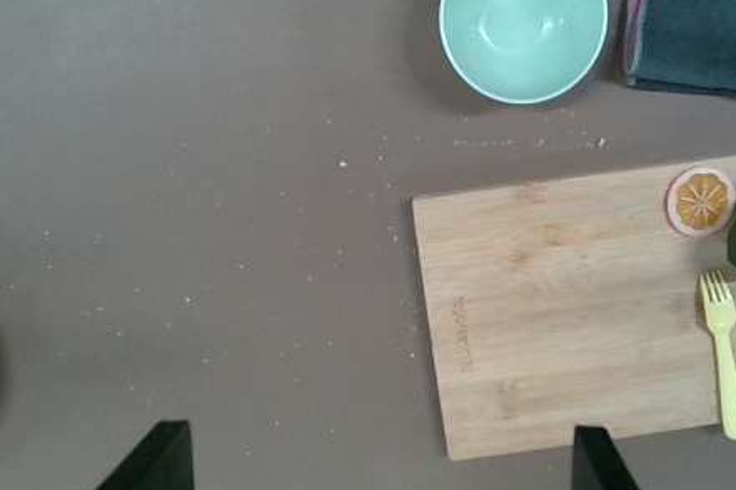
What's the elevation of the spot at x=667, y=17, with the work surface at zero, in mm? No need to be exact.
18 mm

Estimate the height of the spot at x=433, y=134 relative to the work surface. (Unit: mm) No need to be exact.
0 mm

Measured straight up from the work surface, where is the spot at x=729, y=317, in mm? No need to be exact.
23 mm

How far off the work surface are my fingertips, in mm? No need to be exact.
374 mm

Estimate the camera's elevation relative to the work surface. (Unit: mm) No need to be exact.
523 mm

